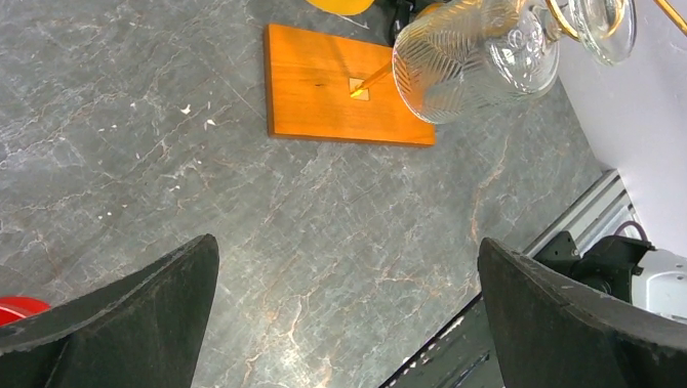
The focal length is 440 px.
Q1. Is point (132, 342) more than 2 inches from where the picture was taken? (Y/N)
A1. Y

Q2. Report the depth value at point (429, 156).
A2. 22.4 inches

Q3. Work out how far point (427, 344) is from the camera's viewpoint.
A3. 20.7 inches

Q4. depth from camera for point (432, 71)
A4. 9.5 inches

